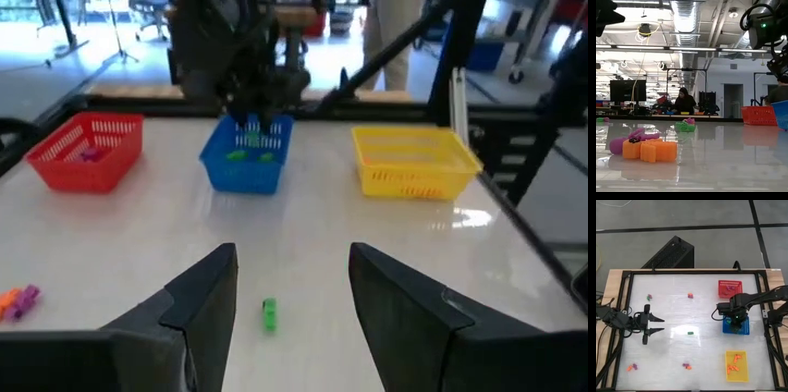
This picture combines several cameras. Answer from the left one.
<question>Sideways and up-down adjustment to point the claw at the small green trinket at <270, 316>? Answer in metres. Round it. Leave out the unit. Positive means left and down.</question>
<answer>[0.00, 0.16]</answer>
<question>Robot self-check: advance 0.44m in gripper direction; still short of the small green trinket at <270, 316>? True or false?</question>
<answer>False</answer>
